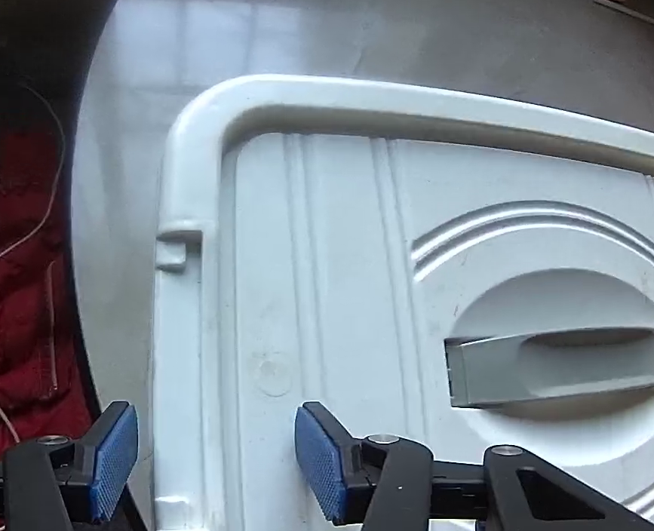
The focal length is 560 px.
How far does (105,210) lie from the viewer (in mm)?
383

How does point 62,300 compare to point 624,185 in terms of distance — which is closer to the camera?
point 624,185

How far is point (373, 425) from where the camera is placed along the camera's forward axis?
187 mm

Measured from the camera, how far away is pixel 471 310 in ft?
0.715

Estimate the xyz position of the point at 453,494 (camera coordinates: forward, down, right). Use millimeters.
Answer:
(98, 42, 25)

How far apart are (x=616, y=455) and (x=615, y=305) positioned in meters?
0.069

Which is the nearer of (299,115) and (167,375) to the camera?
(167,375)

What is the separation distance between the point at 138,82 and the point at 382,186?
0.992 ft

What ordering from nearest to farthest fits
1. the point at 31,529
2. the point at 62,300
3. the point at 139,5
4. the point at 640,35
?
the point at 31,529, the point at 139,5, the point at 62,300, the point at 640,35

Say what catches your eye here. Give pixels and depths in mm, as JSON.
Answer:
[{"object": "grey recessed handle", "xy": [562, 366], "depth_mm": 224}, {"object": "large white plastic box lid", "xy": [331, 286], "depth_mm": 202}]

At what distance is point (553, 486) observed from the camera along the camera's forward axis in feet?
0.297

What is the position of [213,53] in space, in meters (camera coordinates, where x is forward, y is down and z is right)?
(0.467, -0.187, -0.094)

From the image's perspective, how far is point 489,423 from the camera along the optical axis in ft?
0.667

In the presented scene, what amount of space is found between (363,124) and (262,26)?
322mm

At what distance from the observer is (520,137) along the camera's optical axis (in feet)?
0.814

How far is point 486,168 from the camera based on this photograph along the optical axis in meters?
0.242

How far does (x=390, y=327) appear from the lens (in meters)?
0.204
